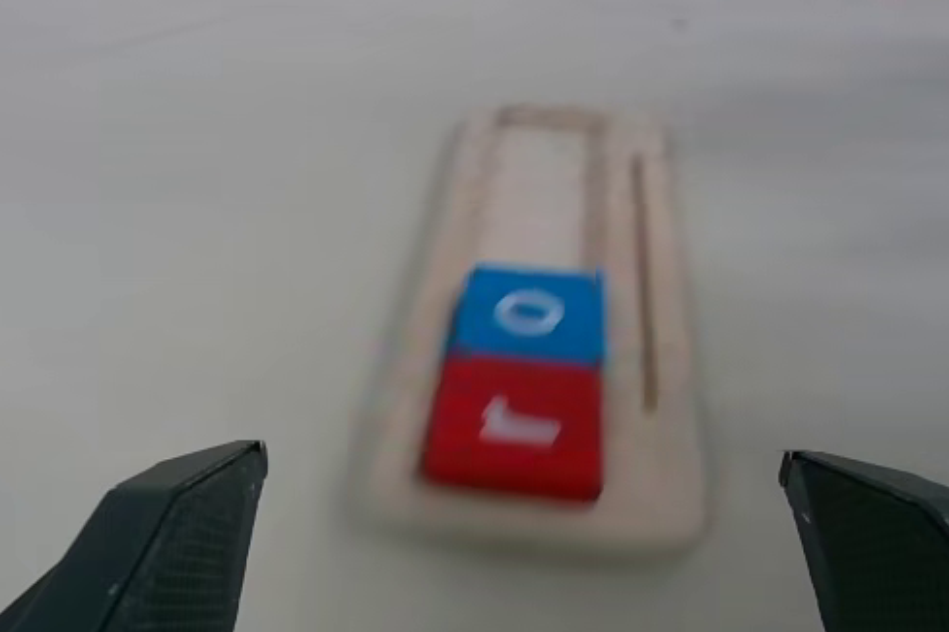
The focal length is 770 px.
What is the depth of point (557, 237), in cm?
21.5
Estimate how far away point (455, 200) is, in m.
0.227
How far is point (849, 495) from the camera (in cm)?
8.7
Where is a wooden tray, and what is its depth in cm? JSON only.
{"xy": [556, 187], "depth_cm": 23.5}
